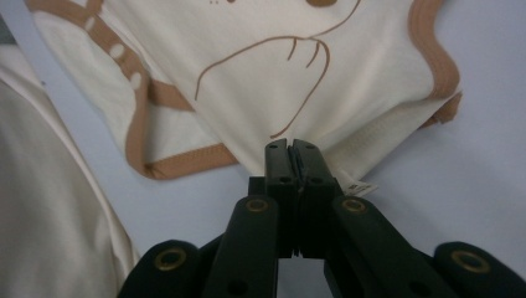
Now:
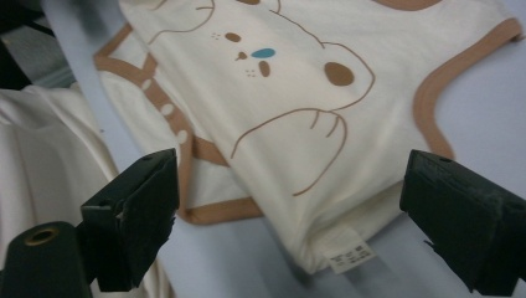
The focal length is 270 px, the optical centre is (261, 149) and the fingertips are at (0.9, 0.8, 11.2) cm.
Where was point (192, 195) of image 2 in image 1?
[153, 147]
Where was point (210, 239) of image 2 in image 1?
[178, 193]
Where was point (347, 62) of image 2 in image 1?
out of view
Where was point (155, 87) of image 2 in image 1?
[101, 26]
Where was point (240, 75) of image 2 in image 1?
[200, 2]
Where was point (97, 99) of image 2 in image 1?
[33, 46]
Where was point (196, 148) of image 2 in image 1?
[154, 93]
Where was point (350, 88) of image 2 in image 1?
[333, 9]
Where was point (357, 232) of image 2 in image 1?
[347, 173]
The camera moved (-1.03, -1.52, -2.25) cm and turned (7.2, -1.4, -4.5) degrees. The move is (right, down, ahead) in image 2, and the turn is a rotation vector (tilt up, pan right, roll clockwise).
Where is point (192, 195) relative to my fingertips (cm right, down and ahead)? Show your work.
Match in image 1: (153, 147)
Lens distortion: small
Corrected for the turn = (153, 147) rotated by (-7.2, 1.4, 4.5) degrees = (159, 173)
Disparity in x = 159 - 192 = -33 px
Pixels from centre = 159 - 261 = -102 px
Depth = (focal length * move right - pixels from centre * move ahead) / disparity = (270 * (-1.03) - (-102) * (-2.25)) / (-33) = (-278.1 - 229.5) / (-33) = -507.6 / (-33) = 15.4 cm
Right of the camera = (x - centre x) * depth / focal length = (192 - 261) * 15.4 / 270 = -3.9 cm
Down from the camera = (y - centre y) * depth / focal length = (195 - 149) * 15.4 / 270 = 2.6 cm
From the fingertips = (right, down, depth) - fingertips = (-3.9, 2.6, 15.4) - (0.9, 0.8, 11.2) = (-4.8, 1.8, 4.2) cm
Would closing now pinch that exact spot? no
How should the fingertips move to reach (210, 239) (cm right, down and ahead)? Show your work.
Match in image 1: (178, 193)
Lens distortion: small
Corrected for the turn = (178, 193) rotated by (-7.2, 1.4, 4.5) degrees = (178, 222)
Disparity in x = 178 - 210 = -32 px
Pixels from centre = 178 - 261 = -83 px
Depth = (focal length * move right - pixels from centre * move ahead) / disparity = (270 * (-1.03) - (-83) * (-2.25)) / (-32) = (-278.1 - 186.75) / (-32) = -464.85 / (-32) = 14.5 cm
Right of the camera = (x - centre x) * depth / focal length = (210 - 261) * 14.5 / 270 = -2.7 cm
Down from the camera = (y - centre y) * depth / focal length = (239 - 149) * 14.5 / 270 = 4.8 cm
From the fingertips = (right, down, depth) - fingertips = (-2.7, 4.8, 14.5) - (0.9, 0.8, 11.2) = (-3.6, 4.0, 3.3) cm
Would closing now pinch that exact spot? no
